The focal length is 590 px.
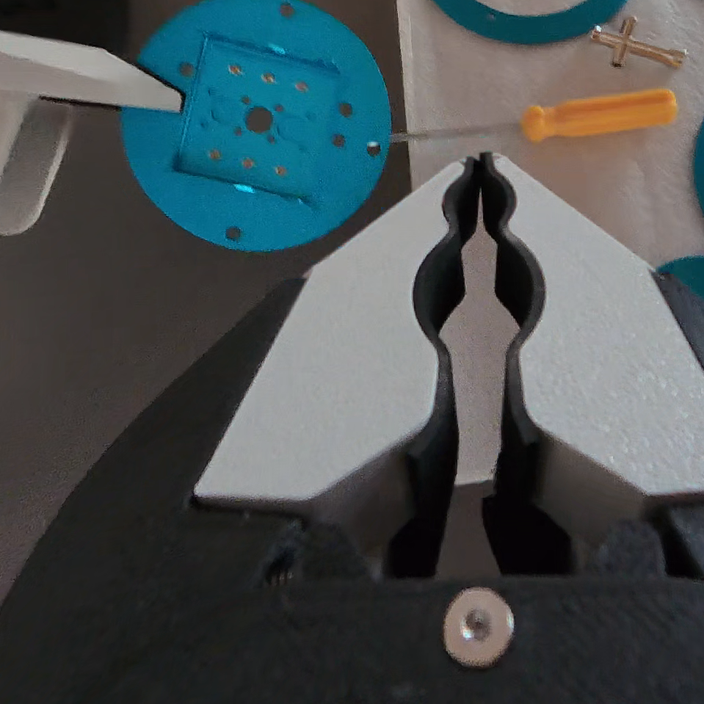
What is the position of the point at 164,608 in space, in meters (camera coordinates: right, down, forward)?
(-0.015, 0.022, 0.067)

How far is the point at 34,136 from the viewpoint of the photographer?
206 mm

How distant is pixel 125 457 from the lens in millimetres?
81

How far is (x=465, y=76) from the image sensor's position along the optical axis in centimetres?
26.1

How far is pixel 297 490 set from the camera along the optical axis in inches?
2.87

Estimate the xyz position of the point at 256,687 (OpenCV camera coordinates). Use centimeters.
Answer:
(-0.6, 2.5, 5.7)

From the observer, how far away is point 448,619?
0.057 meters

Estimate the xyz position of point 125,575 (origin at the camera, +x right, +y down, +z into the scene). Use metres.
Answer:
(-0.020, 0.020, 0.071)

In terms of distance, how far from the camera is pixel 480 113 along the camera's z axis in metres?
0.257

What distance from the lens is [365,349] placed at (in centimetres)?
8.6

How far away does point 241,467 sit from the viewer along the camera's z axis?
7.6 centimetres

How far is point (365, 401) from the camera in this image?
0.262ft
